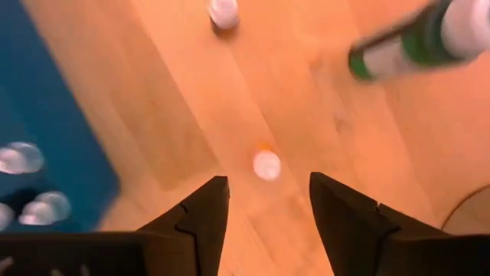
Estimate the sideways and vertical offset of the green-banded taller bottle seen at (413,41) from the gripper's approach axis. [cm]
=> Move the gripper 7.4 cm to the right and 5.8 cm up.
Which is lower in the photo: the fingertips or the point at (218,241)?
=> The point at (218,241) is lower in the photo.
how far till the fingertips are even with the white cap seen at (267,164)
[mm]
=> 38 mm forward.
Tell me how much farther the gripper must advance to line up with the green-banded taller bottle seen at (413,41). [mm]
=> Around 37 mm to go.
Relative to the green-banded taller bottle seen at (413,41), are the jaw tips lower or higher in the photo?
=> The jaw tips are lower in the photo.
